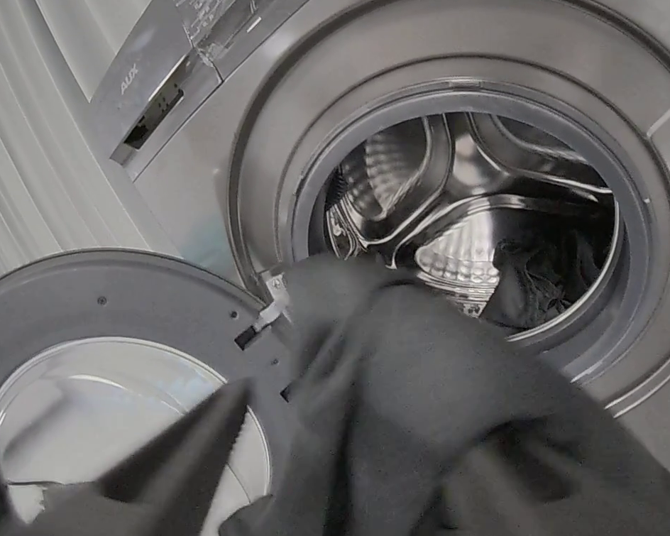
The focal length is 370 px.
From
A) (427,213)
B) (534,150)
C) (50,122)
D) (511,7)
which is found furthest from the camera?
(50,122)

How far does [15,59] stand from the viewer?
1096 mm

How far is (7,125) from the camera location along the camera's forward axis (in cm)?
134.1

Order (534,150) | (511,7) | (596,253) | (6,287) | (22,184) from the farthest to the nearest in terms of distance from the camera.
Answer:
(22,184) > (534,150) > (596,253) > (6,287) > (511,7)

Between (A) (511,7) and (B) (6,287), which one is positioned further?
(B) (6,287)

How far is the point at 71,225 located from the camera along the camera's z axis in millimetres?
1443

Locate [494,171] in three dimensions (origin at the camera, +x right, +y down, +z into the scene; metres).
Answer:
(0.238, -0.136, 0.508)

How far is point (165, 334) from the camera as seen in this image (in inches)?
13.53

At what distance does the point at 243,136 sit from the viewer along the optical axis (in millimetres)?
311

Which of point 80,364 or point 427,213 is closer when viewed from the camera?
point 80,364

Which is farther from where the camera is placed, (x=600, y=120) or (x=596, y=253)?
(x=596, y=253)

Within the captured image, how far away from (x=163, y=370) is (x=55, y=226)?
169.6 cm

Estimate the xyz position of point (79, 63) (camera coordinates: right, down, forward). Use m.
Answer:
(-0.884, -0.653, 0.964)

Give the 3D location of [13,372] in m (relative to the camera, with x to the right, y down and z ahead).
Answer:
(-0.302, 0.116, 0.286)

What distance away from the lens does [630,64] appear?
0.17 m

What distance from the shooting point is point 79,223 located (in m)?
1.40

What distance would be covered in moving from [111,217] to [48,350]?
3.844ft

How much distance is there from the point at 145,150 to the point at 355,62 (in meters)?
0.26

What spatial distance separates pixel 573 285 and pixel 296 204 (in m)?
0.35

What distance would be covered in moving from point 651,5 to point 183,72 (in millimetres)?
364

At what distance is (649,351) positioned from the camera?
0.894 feet

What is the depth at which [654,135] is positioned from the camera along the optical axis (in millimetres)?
189

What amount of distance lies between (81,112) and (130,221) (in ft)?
1.43
